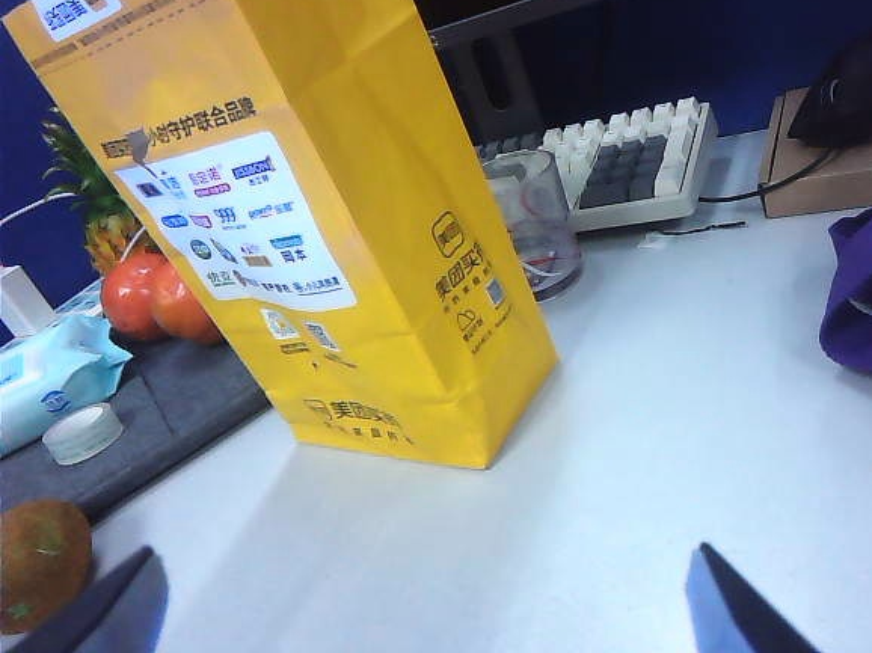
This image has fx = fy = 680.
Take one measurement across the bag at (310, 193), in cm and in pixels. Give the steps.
Physical size ≈ 18.0 cm
Edges: (186, 281), (450, 95)
Size in pixels = √((450 − 186)² + (281 − 95)²) = 323 px
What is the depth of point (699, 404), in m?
0.35
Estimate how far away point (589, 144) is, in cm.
58.4
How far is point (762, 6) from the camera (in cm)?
56.5
